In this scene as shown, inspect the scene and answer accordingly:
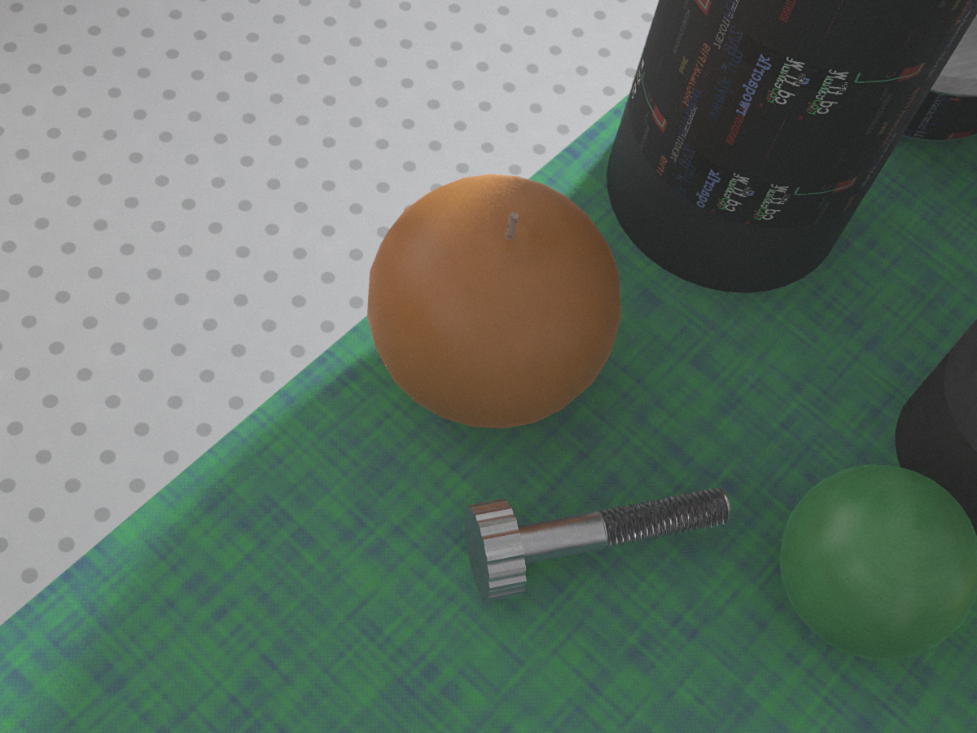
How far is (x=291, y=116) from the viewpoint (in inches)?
65.43

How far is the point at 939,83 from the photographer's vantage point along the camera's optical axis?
1.578 ft

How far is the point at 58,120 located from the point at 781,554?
140.9 centimetres

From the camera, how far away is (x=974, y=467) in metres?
0.407

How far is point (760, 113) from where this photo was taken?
38.9cm

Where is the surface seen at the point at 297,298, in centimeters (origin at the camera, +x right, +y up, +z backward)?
(-22.0, 7.8, -153.8)

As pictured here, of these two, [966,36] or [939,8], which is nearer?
[939,8]

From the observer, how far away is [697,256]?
0.454 m

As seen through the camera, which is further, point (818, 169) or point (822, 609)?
point (818, 169)

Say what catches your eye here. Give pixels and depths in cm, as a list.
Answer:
- bolt [575,534]: 39.5 cm

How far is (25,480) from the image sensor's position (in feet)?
4.576

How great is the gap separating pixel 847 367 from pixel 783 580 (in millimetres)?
96

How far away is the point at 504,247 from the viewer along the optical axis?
0.378 meters

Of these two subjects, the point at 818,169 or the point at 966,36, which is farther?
the point at 966,36

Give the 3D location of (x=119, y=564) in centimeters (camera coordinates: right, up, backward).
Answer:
(-10.9, -5.9, -39.5)

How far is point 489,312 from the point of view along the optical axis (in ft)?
1.228

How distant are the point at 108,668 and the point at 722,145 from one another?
0.778 feet

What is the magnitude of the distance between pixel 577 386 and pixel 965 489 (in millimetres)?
128
